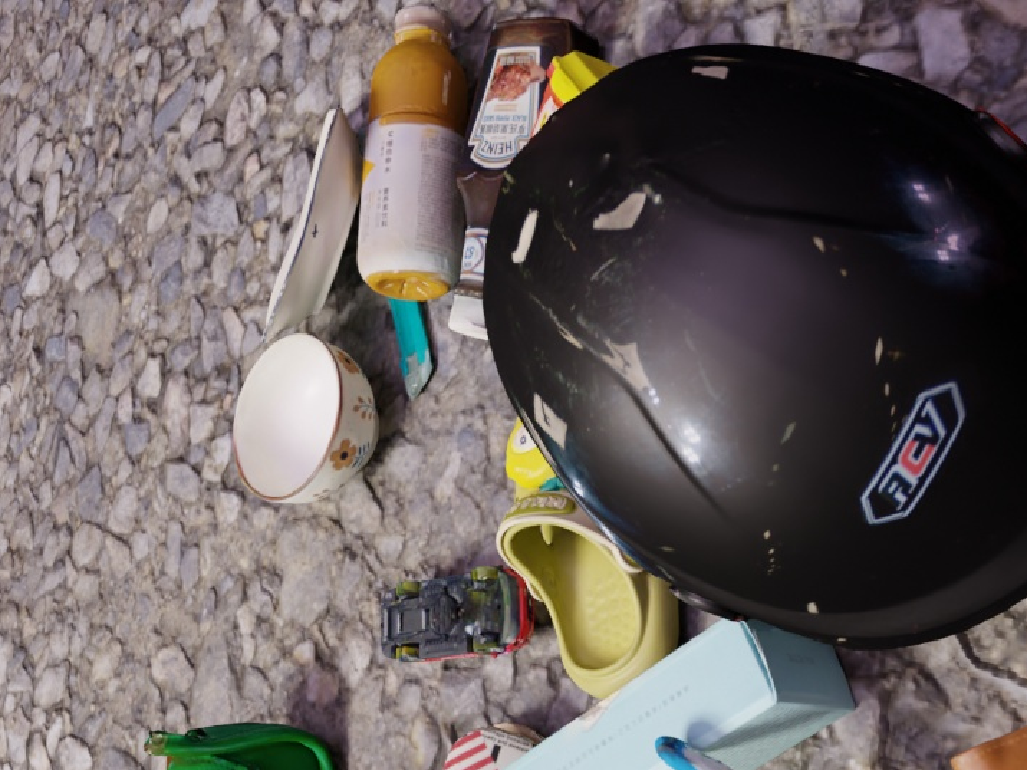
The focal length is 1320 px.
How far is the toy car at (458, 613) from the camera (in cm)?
78.9
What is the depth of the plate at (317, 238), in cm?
90.3
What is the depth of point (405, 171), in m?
0.828
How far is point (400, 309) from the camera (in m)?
0.901
